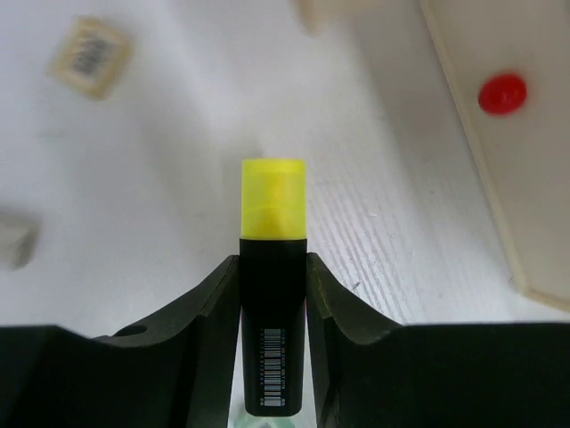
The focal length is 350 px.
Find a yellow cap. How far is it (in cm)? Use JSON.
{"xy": [273, 187], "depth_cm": 13.6}
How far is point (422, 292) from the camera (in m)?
0.205
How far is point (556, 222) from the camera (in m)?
0.166
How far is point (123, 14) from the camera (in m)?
0.181
